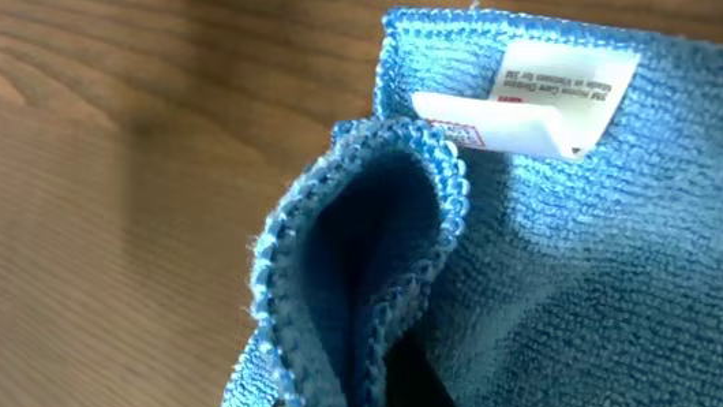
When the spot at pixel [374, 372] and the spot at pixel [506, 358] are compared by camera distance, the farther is the spot at pixel [506, 358].
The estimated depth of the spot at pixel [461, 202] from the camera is 10.0 cm.
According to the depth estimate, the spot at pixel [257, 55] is 18.1 cm from the camera.
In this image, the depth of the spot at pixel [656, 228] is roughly 10.9 cm.
